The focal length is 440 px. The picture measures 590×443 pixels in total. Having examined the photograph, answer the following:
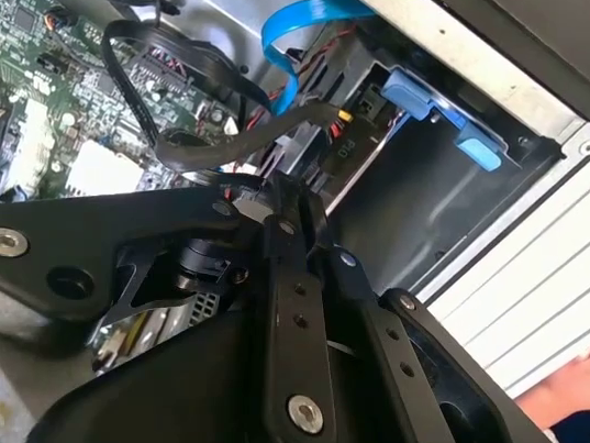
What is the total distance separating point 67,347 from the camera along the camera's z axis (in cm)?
6.9

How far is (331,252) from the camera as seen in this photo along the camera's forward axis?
0.12 metres

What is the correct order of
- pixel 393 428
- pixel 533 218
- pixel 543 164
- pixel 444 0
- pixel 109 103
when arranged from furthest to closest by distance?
pixel 533 218
pixel 109 103
pixel 543 164
pixel 444 0
pixel 393 428

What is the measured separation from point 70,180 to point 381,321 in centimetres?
28.7

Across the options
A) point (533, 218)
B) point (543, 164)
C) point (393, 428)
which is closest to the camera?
point (393, 428)

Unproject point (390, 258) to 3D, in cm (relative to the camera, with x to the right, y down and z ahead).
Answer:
(4.6, 1.8, 21.1)

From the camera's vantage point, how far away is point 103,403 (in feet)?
0.20

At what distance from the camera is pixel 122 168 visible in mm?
308

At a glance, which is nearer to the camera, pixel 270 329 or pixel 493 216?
pixel 270 329

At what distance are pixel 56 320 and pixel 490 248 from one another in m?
0.15

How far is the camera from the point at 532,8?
120mm

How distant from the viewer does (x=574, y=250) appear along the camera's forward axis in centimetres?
36.0

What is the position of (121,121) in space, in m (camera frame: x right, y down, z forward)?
(-0.120, -0.069, 0.294)

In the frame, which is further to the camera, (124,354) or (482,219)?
(124,354)

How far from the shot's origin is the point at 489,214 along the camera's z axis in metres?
0.17

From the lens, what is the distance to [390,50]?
0.14 meters

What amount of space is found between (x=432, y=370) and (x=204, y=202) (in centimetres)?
6.9

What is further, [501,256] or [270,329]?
[501,256]

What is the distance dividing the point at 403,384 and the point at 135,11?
0.27 metres

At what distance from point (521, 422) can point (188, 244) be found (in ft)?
0.27

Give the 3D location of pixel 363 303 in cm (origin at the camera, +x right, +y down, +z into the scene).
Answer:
(1.6, 1.9, 10.2)

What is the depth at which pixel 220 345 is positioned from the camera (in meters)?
0.08
